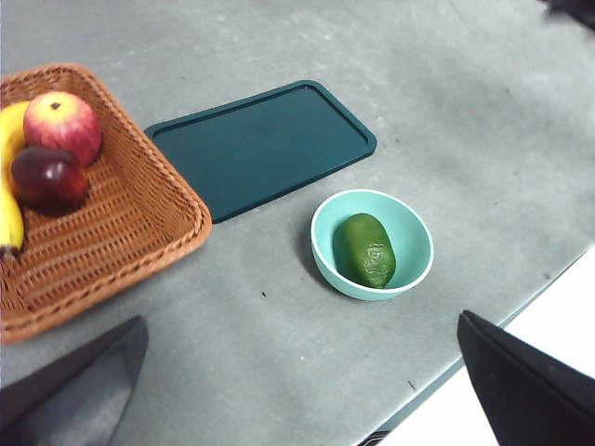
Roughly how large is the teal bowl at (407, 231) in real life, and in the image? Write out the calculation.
Real span ≈ 12.1 cm
Opposite edges: (344, 191), (396, 295)
Apparent span = √((396 - 344)² + (295 - 191)²) = 116 px
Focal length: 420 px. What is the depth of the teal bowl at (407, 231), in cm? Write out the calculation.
Distance = focal length × real span / apparent span = 420 × 12.1 / 116 = 43.8 cm
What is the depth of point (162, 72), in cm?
59.4
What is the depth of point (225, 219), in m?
0.456
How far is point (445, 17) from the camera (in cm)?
82.7
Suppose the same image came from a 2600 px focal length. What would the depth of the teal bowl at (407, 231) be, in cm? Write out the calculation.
Distance = focal length × real span / apparent span = 2600 × 12.1 / 116 = 271.2 cm
